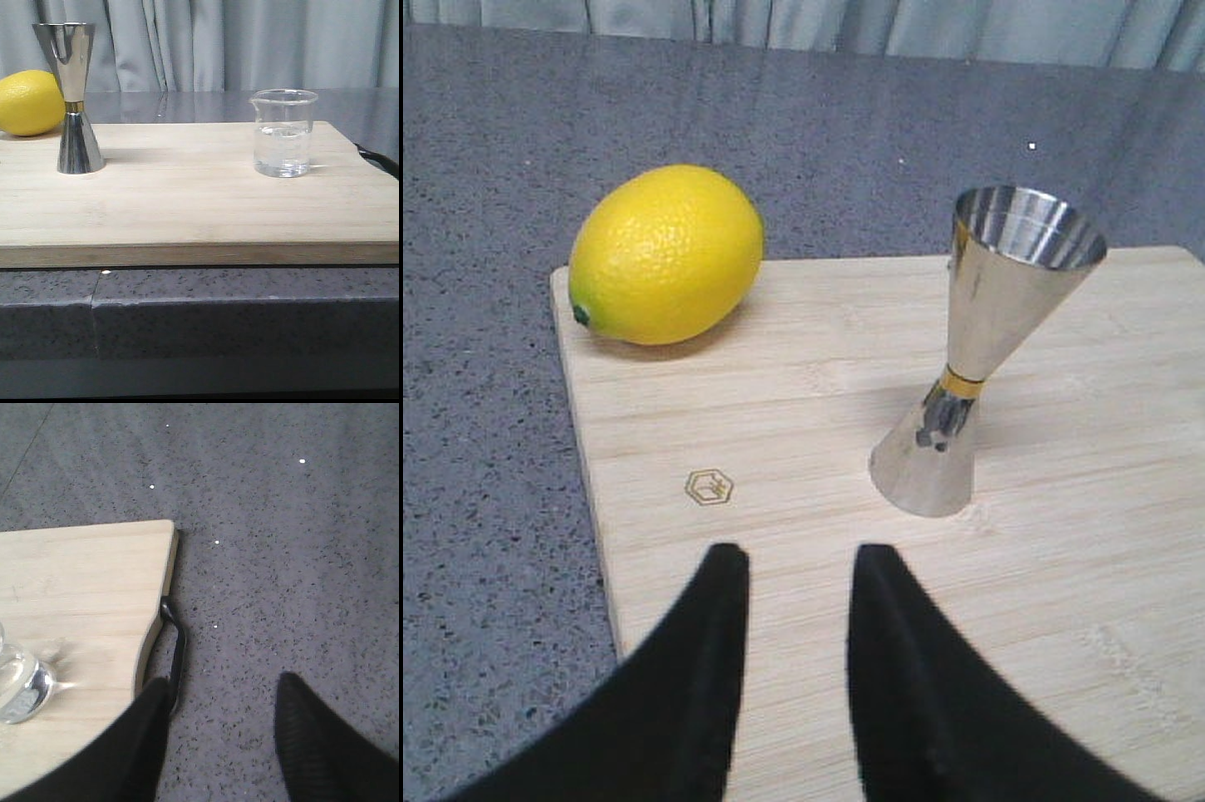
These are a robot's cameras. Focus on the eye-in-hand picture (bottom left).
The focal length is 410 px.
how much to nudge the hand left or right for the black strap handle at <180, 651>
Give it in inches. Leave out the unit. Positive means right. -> -1.2
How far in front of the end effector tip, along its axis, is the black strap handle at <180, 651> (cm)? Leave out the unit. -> 15.5
